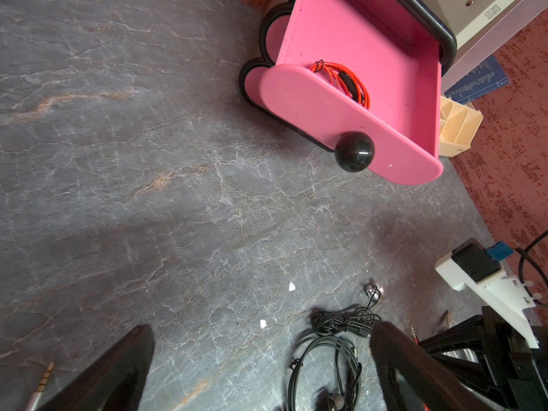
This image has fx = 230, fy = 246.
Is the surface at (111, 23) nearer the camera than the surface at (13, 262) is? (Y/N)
N
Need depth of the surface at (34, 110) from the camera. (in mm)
188
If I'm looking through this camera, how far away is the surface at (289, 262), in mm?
261
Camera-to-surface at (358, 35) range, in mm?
249
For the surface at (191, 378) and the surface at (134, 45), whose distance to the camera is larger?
surface at (134, 45)
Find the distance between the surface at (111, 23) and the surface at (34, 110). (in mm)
146
